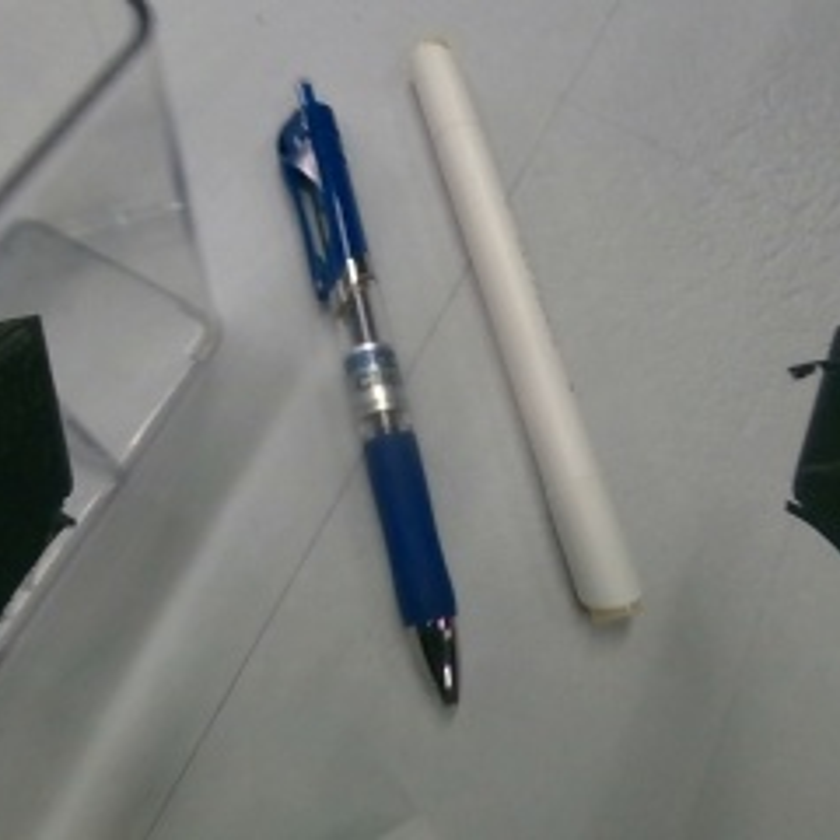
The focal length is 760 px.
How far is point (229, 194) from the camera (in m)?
0.184
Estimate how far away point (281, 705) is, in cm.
14.8
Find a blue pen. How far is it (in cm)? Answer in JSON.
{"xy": [313, 155], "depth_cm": 18.0}
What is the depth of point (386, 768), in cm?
14.6
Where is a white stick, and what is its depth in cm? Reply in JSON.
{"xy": [607, 579], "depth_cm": 15.1}
